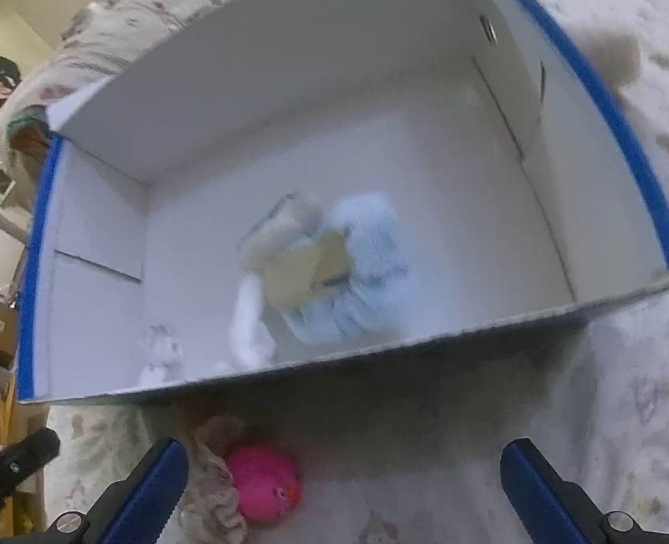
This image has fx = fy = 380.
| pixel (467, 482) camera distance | 160 mm |
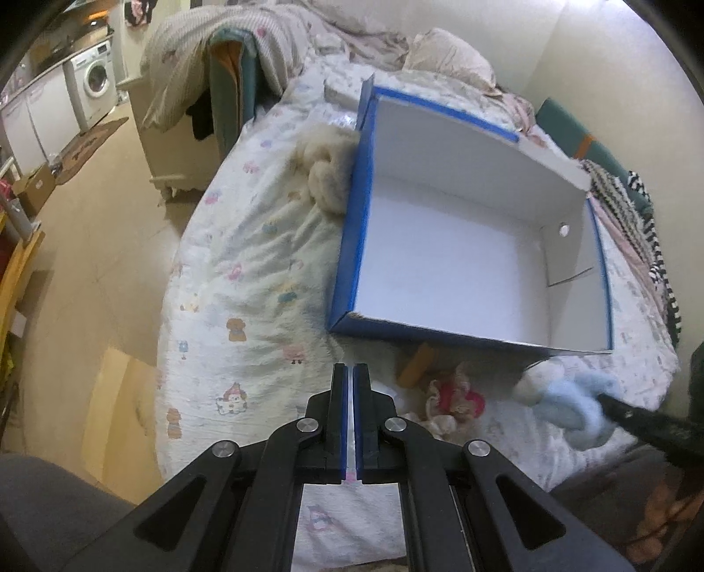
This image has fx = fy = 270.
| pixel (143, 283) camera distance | 752 mm |
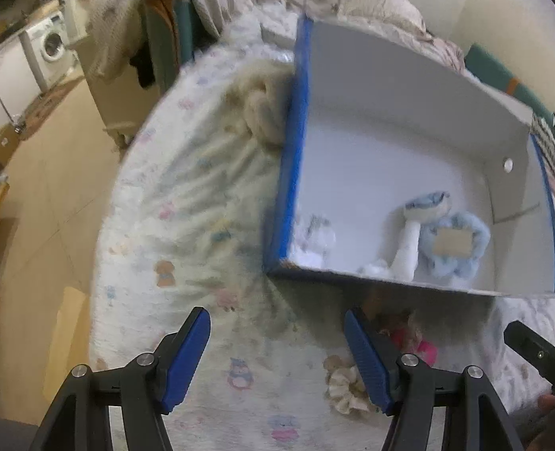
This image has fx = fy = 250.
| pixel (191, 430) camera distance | 137 mm |
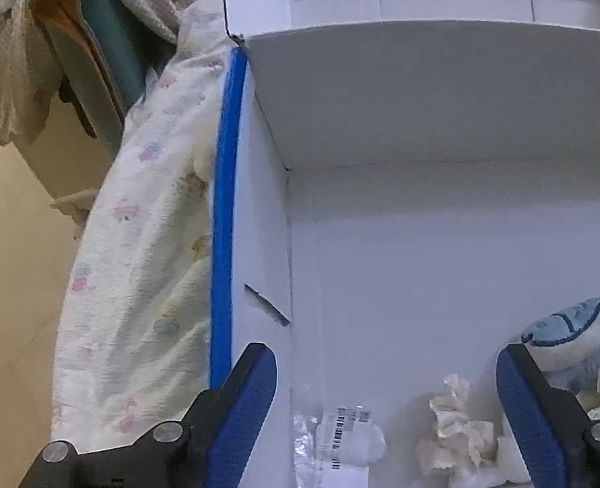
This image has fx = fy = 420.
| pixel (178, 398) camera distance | 258 mm |
